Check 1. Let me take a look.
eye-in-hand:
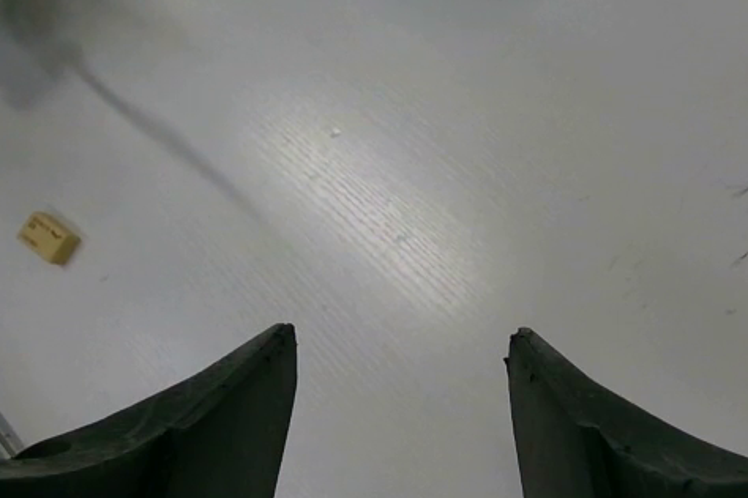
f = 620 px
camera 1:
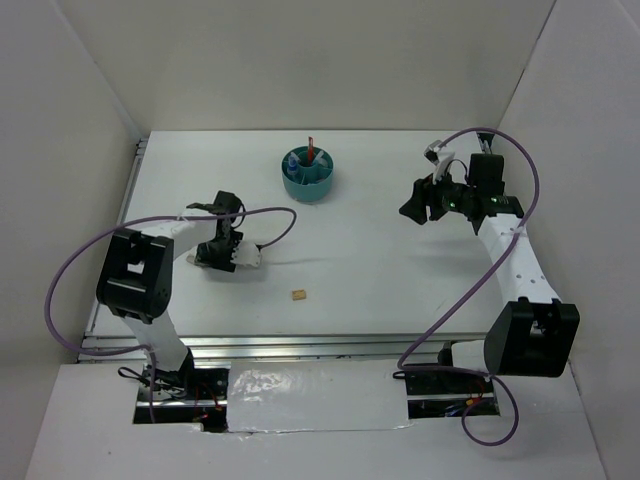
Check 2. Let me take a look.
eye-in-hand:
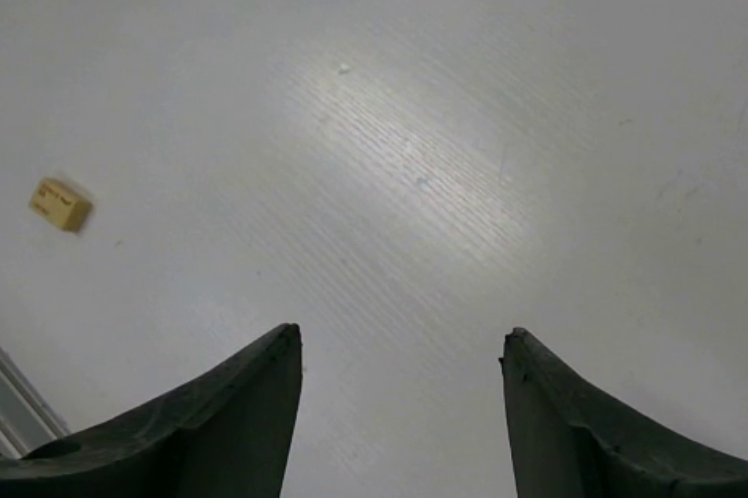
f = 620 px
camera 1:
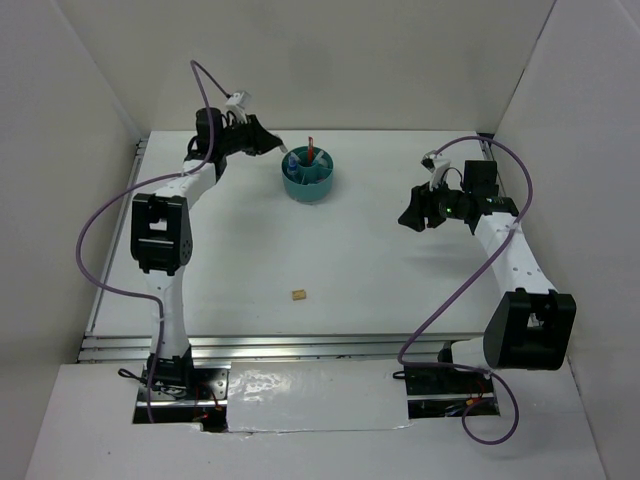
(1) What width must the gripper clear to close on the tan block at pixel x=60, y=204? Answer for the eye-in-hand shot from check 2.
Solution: 25 mm.
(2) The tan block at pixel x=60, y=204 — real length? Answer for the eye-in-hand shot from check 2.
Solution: 37 mm.
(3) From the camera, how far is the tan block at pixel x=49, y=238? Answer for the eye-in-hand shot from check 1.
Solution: 394 mm.
